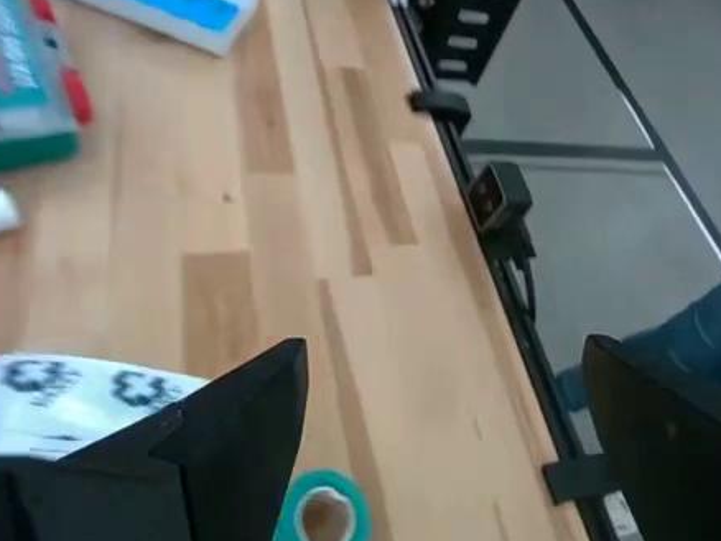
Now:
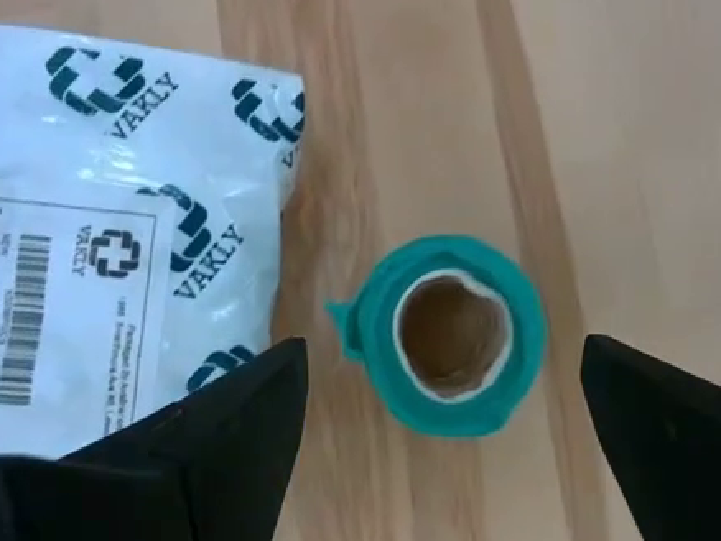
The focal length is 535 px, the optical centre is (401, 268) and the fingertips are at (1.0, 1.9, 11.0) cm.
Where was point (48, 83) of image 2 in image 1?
[113, 389]
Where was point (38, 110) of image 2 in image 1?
[105, 404]
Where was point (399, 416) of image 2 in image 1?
out of view
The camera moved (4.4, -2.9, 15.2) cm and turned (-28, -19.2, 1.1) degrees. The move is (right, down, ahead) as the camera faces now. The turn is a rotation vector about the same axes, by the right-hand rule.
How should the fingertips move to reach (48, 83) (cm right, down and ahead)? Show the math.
Match in image 1: (113, 389)
Lens distortion: small
With the camera's turn undone = (113, 389) rotated by (28, 19.2, -1.1) degrees = (316, 124)
Shift in x = 316 - 48 = 268 px
Pixels from centre = 316 - 401 = -85 px
Depth = (focal length * move right - pixels from centre * move ahead) / shift = (535 * 4.4 - (-85) * 15.2) / 268 = (2354 - (-1292)) / 268 = 3646 / 268 = 13.6 cm
Right of the camera ≈ -9.1 cm
Down from the camera ≈ -4.8 cm
Offset = (right, down, depth) - fingertips = (-9.1, -4.8, 13.6) - (1.0, 1.9, 11.0) = (-10.1, -6.7, 2.6) cm
Would the fingertips close on that exact spot? no
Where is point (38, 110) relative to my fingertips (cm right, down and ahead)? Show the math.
Match in image 1: (105, 404)
Lens distortion: small
With the camera's turn undone = (105, 404) rotated by (28, 19.2, -1.1) degrees = (312, 138)
Shift in x = 312 - 38 = 274 px
Pixels from centre = 312 - 401 = -89 px
Depth = (focal length * move right - pixels from centre * move ahead) / shift = (535 * 4.4 - (-89) * 15.2) / 274 = (2354 - (-1352.8)) / 274 = 3706.8 / 274 = 13.5 cm
Right of the camera = (x - centre x) * depth / focal length = (38 - 401) * 13.5 / 535 = -9.2 cm
Down from the camera = (y - centre y) * depth / focal length = (110 - 268) * 13.5 / 535 = -4.0 cm
Offset = (right, down, depth) - fingertips = (-9.2, -4.0, 13.5) - (1.0, 1.9, 11.0) = (-10.2, -5.9, 2.5) cm
Would the fingertips close on that exact spot? no
